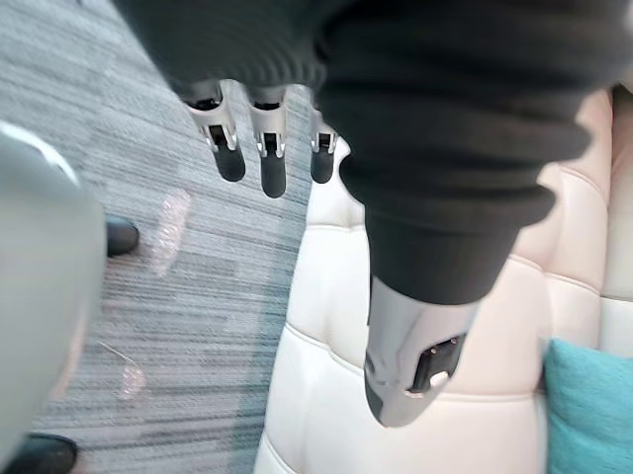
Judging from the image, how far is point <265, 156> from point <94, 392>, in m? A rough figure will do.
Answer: Estimated: 0.56 m.
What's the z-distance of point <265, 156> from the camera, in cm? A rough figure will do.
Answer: The depth is 17 cm.
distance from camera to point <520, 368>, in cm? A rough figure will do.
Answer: It's about 41 cm away.
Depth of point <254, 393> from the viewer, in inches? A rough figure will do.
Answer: 25 in.
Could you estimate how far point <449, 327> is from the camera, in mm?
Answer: That's 66 mm.
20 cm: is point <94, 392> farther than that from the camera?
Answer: Yes
